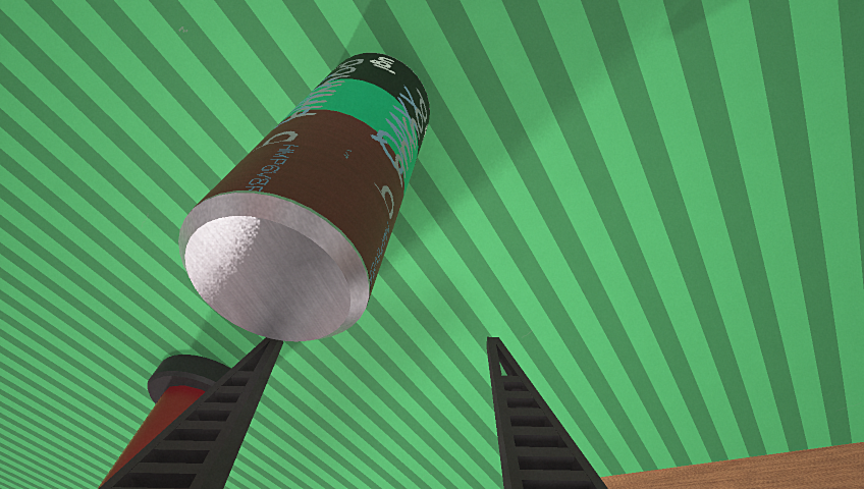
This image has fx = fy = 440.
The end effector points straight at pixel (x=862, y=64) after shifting 7.7 inches to the right and 3.1 inches up.
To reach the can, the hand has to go left.
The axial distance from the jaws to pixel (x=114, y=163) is 5.4 inches.
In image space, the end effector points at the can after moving up.
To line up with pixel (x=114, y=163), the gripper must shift left.
